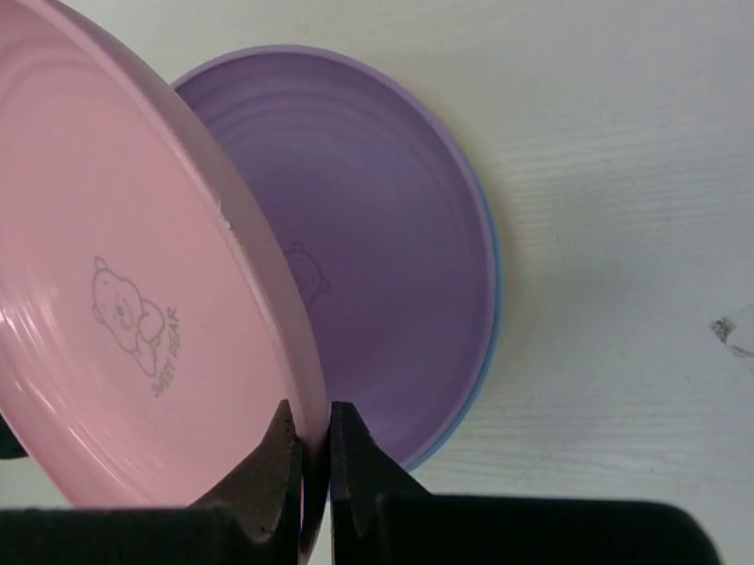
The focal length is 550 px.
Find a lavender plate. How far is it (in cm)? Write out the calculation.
Location: (375, 206)
Opposite edges: (282, 47), (465, 412)
Size in pixels = √((465 - 282)² + (412 - 47)²) = 408 px
True size ≈ 17.2 cm
Distance from the camera = focal length · true size / size in pixels = 550 · 17.2 / 408 = 23.2 cm
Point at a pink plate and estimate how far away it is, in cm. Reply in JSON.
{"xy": [108, 267], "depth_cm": 17.6}
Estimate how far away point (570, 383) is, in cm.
23.9
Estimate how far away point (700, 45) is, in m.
0.201
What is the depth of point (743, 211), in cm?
20.4
